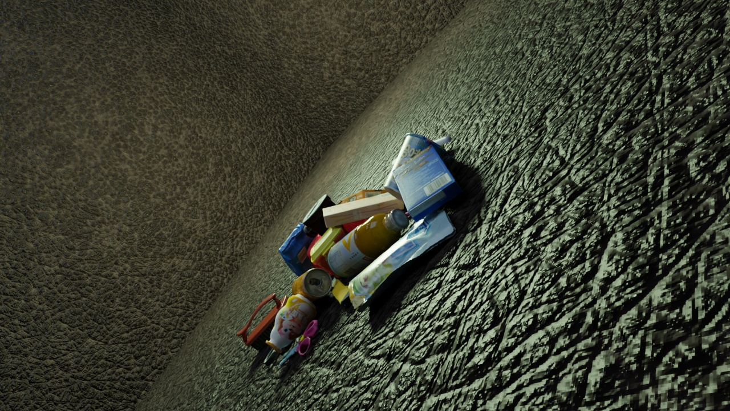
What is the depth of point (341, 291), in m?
0.956
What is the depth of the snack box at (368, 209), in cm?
104.7
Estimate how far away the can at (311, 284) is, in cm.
104.0
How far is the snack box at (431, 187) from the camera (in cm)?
83.9
